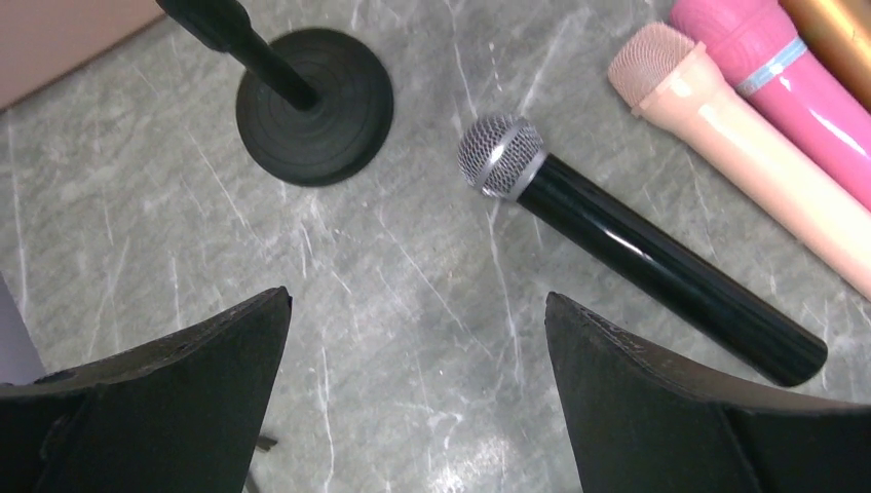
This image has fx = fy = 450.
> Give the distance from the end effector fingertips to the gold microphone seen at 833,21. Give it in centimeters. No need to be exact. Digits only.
28
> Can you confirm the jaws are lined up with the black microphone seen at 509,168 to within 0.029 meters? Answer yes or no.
no
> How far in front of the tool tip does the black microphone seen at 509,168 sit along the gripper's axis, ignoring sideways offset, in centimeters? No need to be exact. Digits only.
11
